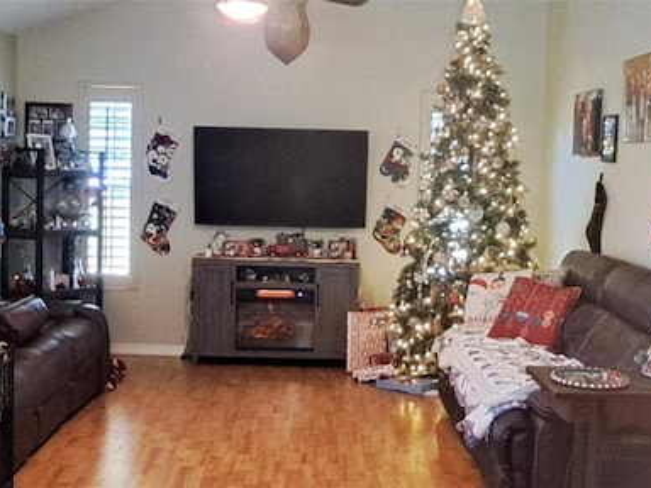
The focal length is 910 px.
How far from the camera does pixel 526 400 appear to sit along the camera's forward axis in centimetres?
403

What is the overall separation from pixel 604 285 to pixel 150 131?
3845 millimetres

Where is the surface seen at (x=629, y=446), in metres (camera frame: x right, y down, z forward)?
(1.23, 0.82, 3.74)

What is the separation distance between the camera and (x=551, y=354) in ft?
16.0

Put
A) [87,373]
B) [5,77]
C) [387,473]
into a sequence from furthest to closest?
[5,77]
[87,373]
[387,473]

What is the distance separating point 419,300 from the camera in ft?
20.9

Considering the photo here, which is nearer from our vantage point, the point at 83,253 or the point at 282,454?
the point at 282,454

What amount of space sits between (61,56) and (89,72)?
25cm

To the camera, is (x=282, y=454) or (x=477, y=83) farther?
(x=477, y=83)

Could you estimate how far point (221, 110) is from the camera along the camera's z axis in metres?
7.24

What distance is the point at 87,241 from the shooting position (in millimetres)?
7326

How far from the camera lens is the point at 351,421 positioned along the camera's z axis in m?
5.55

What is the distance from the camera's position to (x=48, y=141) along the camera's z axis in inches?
272

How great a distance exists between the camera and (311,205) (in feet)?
23.6

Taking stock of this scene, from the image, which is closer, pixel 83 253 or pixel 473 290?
pixel 473 290

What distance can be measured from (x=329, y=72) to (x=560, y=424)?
13.4ft

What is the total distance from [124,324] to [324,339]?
1699 millimetres

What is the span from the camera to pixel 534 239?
21.8 feet

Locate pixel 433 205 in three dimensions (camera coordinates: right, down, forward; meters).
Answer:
(0.74, -0.26, 6.31)

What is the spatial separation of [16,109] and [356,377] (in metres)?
3.42

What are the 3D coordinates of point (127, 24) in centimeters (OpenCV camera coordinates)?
(-157, -174, 720)

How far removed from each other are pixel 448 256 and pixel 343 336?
3.73ft

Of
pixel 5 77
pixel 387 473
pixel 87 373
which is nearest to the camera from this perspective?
pixel 387 473
